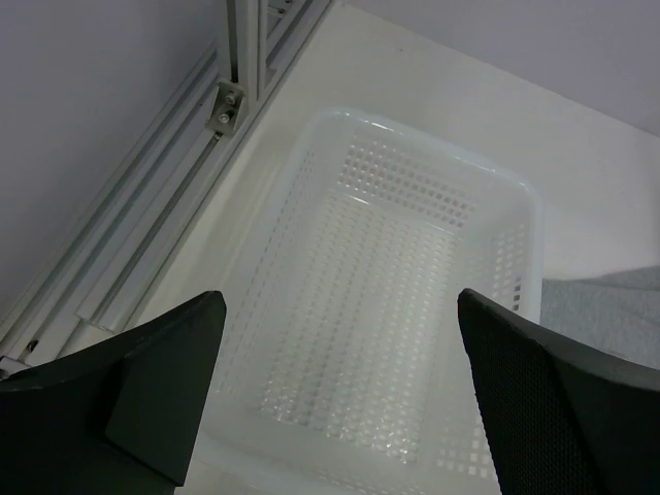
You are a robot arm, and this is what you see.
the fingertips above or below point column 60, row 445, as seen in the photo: above
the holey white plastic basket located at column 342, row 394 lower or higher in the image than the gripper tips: lower
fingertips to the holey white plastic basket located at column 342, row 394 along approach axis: 6.3 centimeters
